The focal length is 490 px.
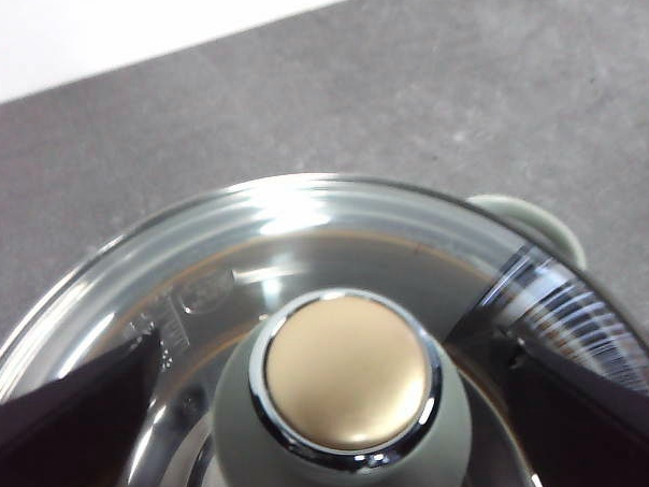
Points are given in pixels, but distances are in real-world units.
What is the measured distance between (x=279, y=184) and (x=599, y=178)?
0.326m

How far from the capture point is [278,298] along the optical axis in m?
0.227

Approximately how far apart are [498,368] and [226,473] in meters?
0.075

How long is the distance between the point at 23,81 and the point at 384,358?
50.8 cm

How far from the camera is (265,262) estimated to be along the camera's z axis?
22.3cm

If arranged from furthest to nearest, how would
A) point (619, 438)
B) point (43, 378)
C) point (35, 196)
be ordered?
point (35, 196) > point (43, 378) > point (619, 438)

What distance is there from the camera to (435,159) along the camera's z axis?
437 mm

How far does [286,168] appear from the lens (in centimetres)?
42.8

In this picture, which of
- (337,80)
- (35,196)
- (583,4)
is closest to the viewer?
(35,196)

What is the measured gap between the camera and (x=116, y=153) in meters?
0.436

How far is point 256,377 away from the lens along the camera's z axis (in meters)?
0.115

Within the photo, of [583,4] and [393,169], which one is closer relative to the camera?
[393,169]

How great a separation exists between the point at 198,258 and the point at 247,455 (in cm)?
10.8

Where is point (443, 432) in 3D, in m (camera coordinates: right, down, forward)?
(0.030, 0.048, 0.123)

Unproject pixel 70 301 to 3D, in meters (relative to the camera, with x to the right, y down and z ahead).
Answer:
(-0.097, 0.022, 0.188)

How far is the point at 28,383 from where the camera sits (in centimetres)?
17.2

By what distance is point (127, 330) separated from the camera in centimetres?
19.6

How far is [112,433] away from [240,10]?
1.793 feet

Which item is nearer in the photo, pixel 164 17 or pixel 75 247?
pixel 75 247

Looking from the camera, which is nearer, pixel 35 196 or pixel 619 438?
pixel 619 438

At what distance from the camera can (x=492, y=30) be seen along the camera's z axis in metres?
0.574

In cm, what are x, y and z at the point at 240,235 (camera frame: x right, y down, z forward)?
(-3.8, -0.3, 21.7)

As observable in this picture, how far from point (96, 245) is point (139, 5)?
10.50 inches
